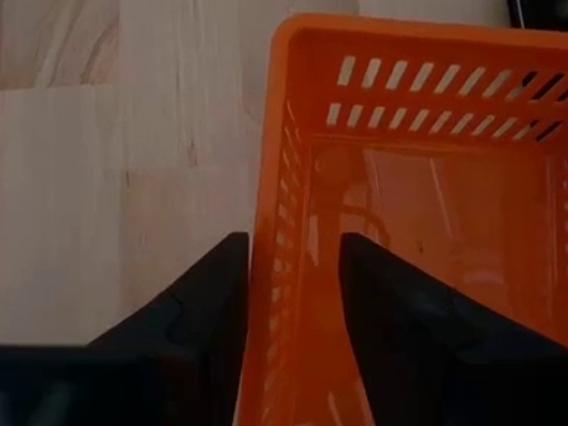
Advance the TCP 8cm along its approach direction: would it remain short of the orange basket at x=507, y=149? no
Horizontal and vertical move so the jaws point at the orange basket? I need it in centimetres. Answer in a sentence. To face the orange basket head-on, the hand should translate 7.8cm to the right and 0.8cm up.
